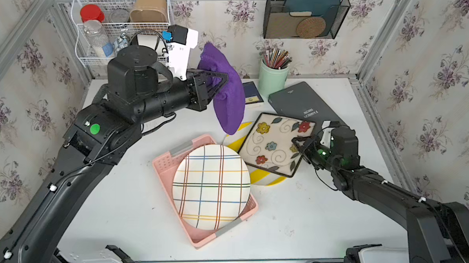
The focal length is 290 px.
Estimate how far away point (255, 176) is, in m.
0.92
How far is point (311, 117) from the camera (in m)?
1.05
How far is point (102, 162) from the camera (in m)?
0.39
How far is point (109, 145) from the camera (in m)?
0.39
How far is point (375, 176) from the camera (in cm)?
63.7
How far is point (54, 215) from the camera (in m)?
0.38
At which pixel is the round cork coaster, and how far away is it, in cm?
(309, 27), 99.6 cm
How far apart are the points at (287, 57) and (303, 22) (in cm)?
14.9
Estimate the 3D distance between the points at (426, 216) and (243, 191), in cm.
46.2
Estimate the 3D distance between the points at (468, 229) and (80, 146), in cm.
59.3
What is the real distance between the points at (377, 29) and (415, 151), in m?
0.47
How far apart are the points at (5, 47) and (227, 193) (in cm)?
72.5
